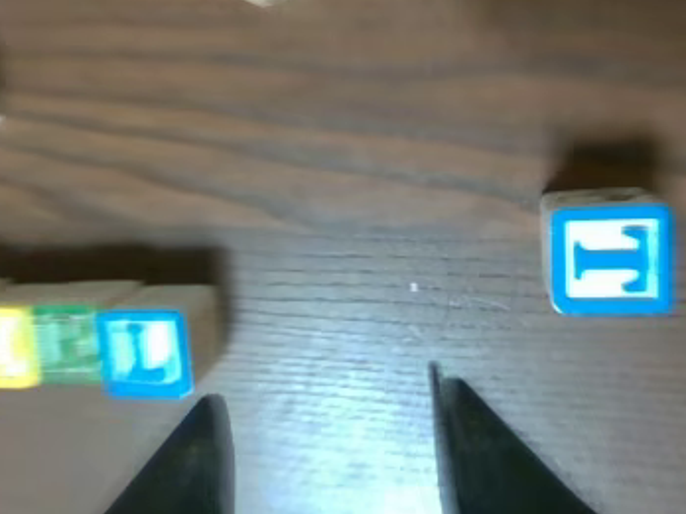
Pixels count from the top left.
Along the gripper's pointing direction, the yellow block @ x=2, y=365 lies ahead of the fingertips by 4.4 inches.
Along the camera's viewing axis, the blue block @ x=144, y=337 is 8.3 inches out.
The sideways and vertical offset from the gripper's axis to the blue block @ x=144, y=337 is 2.2 inches to the left and 2.2 inches down.
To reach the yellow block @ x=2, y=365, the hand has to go left.
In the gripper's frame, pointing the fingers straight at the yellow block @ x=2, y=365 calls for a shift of 4.5 inches to the left and 3.0 inches down.
